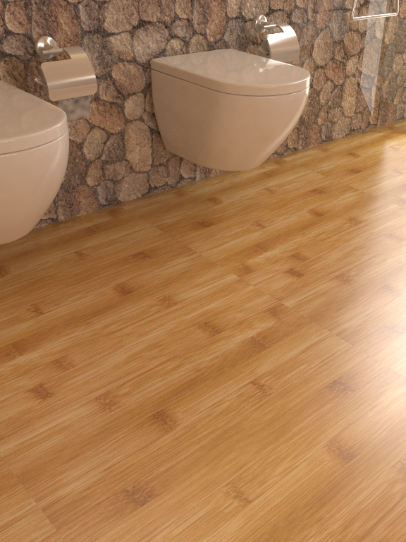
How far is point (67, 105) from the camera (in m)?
1.824
